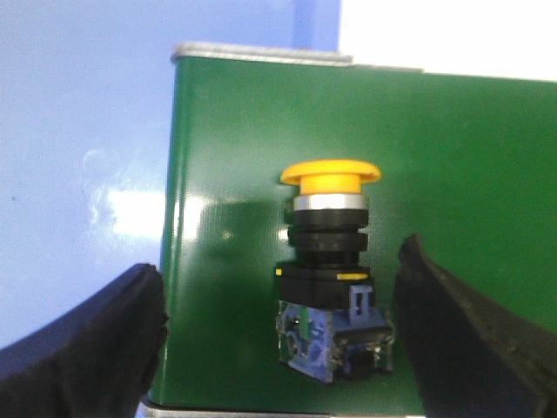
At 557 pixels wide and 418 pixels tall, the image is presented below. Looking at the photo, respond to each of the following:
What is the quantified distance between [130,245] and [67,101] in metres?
0.090

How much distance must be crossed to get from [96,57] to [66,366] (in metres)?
0.218

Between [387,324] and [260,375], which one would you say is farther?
[260,375]

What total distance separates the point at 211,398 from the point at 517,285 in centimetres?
14.0

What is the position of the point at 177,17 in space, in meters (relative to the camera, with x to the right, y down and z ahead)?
(-0.060, -0.100, 0.251)

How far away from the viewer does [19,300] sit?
0.240 metres

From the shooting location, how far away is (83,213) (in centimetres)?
24.4

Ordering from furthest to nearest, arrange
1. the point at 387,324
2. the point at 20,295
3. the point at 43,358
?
the point at 20,295, the point at 387,324, the point at 43,358

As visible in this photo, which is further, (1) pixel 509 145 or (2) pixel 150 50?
(2) pixel 150 50

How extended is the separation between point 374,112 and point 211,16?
12.2 cm

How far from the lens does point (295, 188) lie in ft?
0.609

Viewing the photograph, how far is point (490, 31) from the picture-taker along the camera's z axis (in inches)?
10.20

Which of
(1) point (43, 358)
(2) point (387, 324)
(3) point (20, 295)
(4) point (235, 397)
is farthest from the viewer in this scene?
(3) point (20, 295)

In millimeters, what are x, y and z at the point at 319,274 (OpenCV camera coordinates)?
(15, 31, 155)

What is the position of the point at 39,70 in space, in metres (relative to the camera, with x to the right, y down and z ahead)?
(-0.138, -0.068, 0.248)

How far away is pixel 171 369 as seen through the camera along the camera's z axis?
0.178 metres

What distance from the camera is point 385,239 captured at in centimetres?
18.7

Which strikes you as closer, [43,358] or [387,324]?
[43,358]

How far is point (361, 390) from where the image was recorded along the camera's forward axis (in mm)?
183

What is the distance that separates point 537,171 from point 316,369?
0.130m

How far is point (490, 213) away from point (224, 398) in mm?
139

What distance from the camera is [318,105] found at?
0.615 feet

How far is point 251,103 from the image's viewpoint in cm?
18.6
